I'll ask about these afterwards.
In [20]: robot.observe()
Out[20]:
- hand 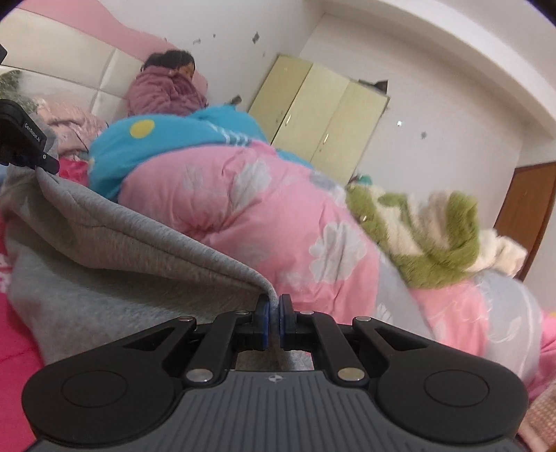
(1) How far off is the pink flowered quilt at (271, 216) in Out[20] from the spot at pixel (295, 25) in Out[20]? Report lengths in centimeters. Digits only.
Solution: 251
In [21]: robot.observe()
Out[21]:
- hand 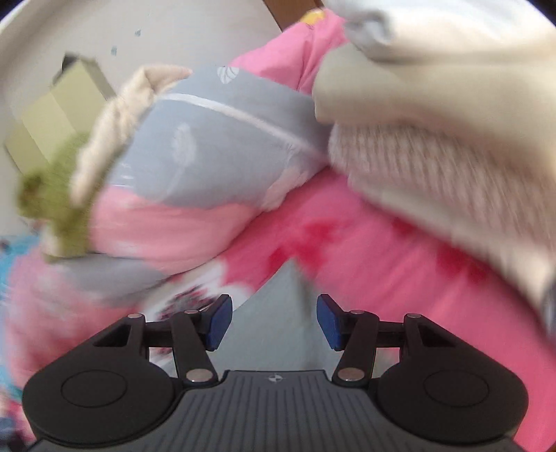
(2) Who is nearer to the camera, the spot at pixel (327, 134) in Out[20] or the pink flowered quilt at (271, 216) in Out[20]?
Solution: pink flowered quilt at (271, 216) in Out[20]
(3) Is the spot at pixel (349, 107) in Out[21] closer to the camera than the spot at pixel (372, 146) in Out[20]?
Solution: Yes.
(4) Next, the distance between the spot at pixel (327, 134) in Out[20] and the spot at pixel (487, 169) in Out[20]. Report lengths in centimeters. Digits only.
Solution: 180
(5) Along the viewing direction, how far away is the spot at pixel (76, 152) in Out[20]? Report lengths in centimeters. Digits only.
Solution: 57
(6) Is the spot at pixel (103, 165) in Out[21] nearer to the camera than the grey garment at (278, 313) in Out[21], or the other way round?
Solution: grey garment at (278, 313) in Out[21]
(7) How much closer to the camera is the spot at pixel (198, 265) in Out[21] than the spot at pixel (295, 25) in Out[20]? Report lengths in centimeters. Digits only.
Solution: 150
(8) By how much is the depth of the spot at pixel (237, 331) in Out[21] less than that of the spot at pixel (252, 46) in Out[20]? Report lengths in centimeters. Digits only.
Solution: 135
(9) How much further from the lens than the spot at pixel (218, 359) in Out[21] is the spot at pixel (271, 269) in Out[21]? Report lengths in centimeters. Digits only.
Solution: 9
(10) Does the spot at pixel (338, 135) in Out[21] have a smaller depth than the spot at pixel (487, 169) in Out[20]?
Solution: Yes.
